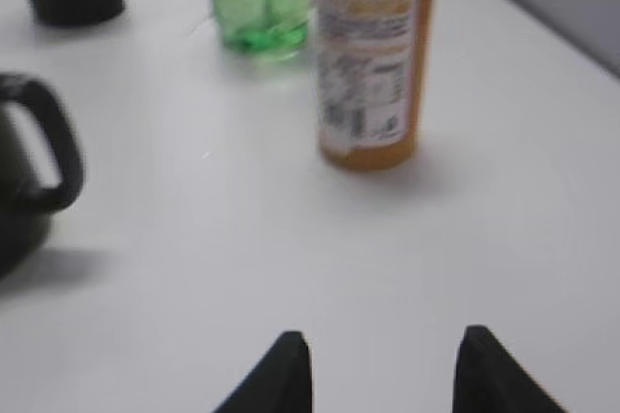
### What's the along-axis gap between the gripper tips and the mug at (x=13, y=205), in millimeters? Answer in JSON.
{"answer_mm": 122}

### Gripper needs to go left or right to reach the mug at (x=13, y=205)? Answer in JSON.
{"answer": "left"}

